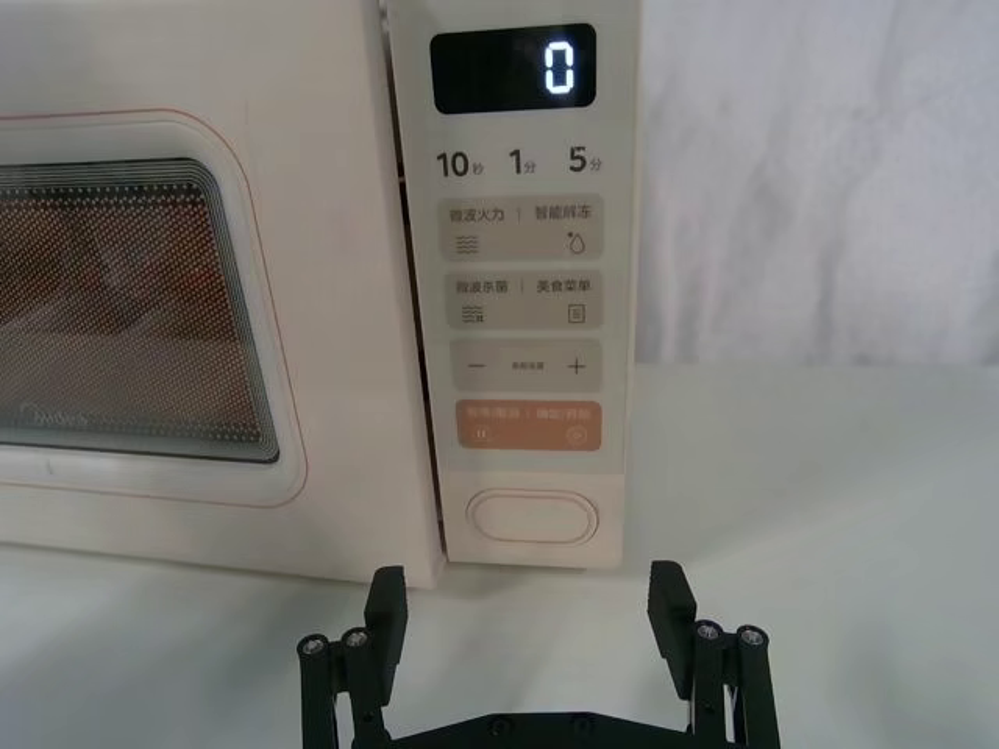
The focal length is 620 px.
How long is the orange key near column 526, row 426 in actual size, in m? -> 0.059 metres.
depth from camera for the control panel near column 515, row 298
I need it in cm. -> 22.6 centimetres.
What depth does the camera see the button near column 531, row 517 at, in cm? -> 26.7 centimetres.
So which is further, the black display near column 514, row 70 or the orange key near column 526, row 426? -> The orange key.
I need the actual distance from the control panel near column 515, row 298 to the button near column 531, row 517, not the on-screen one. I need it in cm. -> 9.9 centimetres.
